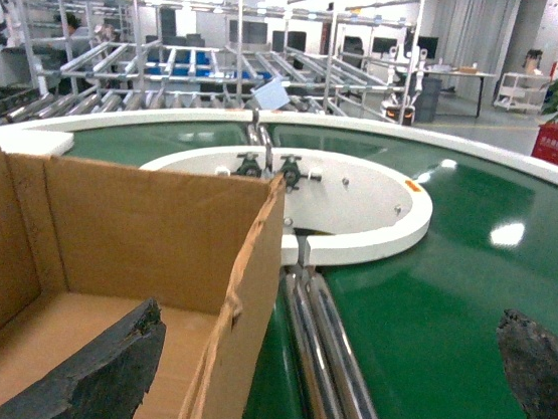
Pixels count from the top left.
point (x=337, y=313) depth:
55.0 cm
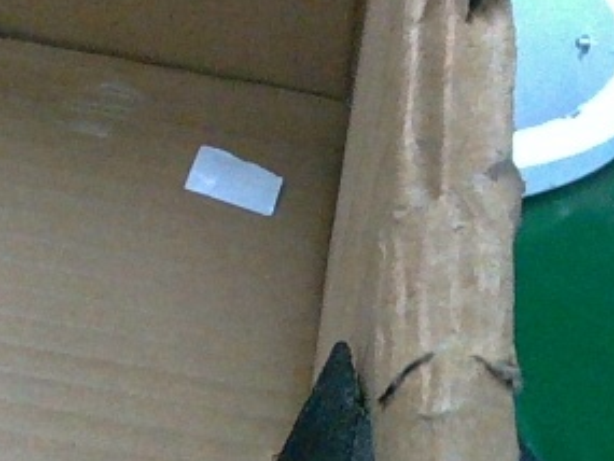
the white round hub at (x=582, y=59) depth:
90.0 cm
